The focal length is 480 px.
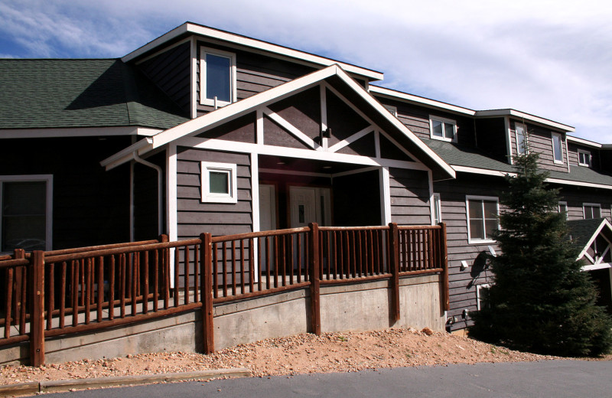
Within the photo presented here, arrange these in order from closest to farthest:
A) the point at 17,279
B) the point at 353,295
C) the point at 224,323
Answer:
the point at 17,279 < the point at 224,323 < the point at 353,295

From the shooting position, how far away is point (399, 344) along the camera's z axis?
775 cm

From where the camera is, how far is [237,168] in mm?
7969

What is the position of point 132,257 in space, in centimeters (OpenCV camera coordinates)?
(-210, 71, 583)

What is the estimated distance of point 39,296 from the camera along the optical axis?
4.89m

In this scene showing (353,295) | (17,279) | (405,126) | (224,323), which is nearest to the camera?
(17,279)

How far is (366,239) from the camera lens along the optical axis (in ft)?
28.1

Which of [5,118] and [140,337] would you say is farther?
[5,118]

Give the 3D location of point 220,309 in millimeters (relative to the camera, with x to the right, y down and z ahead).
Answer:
(-1129, 1463, 6363)

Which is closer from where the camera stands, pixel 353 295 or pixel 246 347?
pixel 246 347

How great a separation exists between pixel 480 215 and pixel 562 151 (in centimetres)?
716

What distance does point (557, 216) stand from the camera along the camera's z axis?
11023 mm

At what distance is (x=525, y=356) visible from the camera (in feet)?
28.7

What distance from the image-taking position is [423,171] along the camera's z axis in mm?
10719

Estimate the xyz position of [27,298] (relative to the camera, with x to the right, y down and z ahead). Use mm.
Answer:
(-3116, 1110, 5387)

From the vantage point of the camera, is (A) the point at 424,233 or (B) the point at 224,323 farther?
(A) the point at 424,233

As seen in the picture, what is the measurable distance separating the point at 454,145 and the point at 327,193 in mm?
6291

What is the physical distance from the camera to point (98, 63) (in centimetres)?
1112

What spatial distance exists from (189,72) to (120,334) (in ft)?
18.7

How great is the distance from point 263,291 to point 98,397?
9.24 ft

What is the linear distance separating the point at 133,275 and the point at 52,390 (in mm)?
1608

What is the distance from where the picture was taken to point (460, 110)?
1616cm

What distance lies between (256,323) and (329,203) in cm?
529
